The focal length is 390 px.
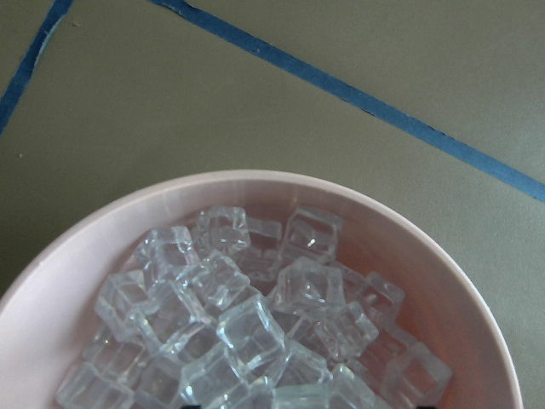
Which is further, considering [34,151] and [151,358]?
[34,151]

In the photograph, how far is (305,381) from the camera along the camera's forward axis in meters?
0.173

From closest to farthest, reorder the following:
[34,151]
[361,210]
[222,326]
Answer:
[361,210], [222,326], [34,151]

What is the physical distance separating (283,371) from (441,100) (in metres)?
0.183

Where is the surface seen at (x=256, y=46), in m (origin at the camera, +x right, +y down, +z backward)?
(-0.010, -0.095, -0.237)

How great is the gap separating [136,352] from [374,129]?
0.178 meters

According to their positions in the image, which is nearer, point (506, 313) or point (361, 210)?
point (361, 210)

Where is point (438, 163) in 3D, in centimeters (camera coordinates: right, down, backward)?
(10.2, -2.5, -24.3)

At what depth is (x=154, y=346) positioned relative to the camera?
6.87 inches

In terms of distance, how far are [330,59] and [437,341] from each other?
0.167m

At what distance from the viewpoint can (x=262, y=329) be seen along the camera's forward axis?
0.174 m

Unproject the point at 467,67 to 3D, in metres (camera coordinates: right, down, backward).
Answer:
(0.121, -0.084, -0.245)

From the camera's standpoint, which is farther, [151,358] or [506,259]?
[506,259]

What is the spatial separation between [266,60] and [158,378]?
0.182 meters

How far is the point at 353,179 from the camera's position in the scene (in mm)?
240

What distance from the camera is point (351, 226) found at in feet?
0.540

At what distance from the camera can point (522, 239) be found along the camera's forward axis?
0.246m

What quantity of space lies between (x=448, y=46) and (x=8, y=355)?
0.905 ft

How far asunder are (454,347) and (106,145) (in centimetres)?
21.0

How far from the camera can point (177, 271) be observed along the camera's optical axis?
0.174 m

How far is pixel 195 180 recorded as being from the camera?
13.6 cm

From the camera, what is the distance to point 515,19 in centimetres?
24.7

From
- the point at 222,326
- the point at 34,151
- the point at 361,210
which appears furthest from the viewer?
the point at 34,151
